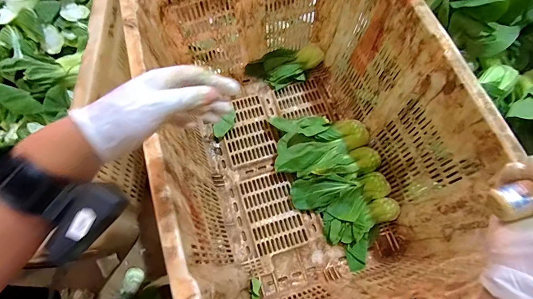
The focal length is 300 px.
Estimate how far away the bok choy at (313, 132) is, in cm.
76.2
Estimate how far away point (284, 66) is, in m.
0.817
